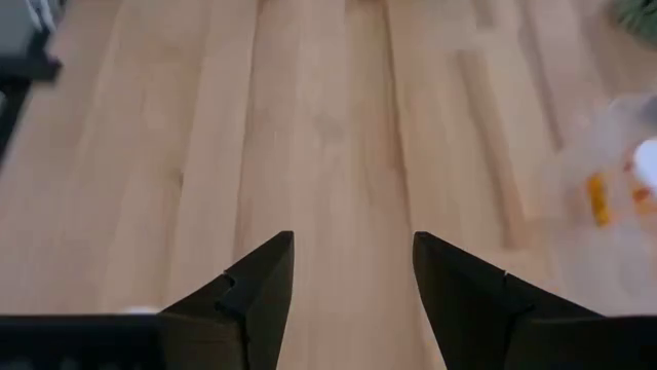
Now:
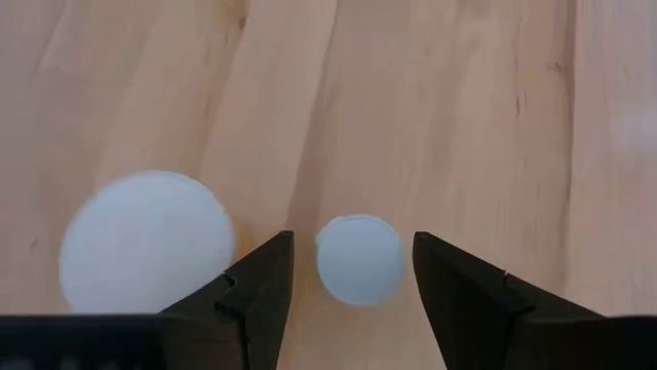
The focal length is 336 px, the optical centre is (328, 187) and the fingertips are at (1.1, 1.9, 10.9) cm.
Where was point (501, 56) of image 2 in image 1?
[355, 165]
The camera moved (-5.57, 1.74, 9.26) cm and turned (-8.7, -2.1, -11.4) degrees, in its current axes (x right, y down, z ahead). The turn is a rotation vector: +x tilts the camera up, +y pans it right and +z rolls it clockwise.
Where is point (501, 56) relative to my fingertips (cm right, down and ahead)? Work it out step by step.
Match in image 1: (355, 165)
Lens distortion: small
Corrected for the turn = (355, 165) rotated by (8.7, 2.1, 11.4) degrees = (377, 120)
Shift in x = 377 - 501 = -124 px
Pixels from centre = 377 - 328 = 49 px
Depth = (focal length * move right - pixels from centre * move ahead) / shift = (336 * (-5.57) - 49 * 9.26) / (-124) = (-1871.52 - 453.74) / (-124) = -2325.26 / (-124) = 18.8 cm
Right of the camera: about 9.9 cm
Down from the camera: about -7.4 cm
From the fingertips = (right, down, depth) - fingertips = (9.9, -7.4, 18.8) - (1.1, 1.9, 10.9) = (8.8, -9.3, 7.9) cm
Between the fingers? no
